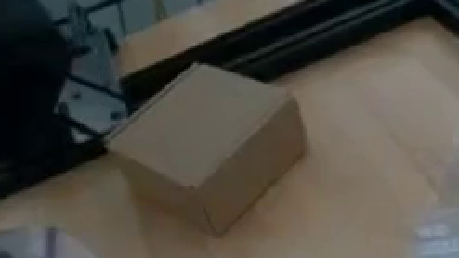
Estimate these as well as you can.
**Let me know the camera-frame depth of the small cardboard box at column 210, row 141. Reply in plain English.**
The distance between the lens and the small cardboard box at column 210, row 141 is 0.415 meters.

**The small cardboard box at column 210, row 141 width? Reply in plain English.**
The small cardboard box at column 210, row 141 has a width of 0.118 meters.

